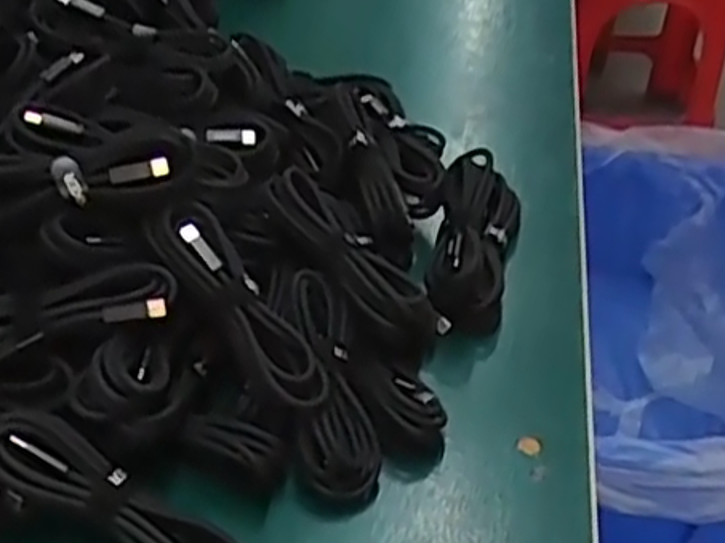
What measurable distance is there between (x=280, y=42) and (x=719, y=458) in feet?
2.199

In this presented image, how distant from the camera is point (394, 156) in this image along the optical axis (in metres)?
0.531

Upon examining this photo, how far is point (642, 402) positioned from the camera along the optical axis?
142.7 centimetres

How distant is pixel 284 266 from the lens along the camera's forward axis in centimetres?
47.9

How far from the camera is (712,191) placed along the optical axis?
1500 millimetres

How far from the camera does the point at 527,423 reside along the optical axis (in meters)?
0.443

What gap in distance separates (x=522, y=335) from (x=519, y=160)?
0.142 meters

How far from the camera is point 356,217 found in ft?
1.644

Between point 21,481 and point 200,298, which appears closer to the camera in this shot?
point 21,481

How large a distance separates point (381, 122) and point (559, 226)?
0.120 meters

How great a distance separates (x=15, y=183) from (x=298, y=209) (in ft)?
0.434

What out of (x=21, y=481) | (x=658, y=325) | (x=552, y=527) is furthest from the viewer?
(x=658, y=325)

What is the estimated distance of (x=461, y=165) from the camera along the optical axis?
54.1 cm

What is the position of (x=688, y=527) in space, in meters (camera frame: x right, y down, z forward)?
(0.377, 0.295, 1.082)

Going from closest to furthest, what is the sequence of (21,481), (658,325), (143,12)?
(21,481)
(143,12)
(658,325)

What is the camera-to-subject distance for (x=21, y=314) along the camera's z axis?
0.399 m

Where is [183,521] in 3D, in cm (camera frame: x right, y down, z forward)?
(-7.2, 10.0, 37.6)

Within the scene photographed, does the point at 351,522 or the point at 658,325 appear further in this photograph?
the point at 658,325

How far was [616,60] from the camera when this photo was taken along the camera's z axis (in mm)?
2131

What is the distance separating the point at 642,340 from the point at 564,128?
891 mm

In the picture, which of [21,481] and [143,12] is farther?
[143,12]

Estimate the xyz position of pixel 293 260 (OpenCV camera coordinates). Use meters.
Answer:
(-0.034, -0.006, 0.474)

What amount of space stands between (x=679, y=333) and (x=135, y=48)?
1.135 m
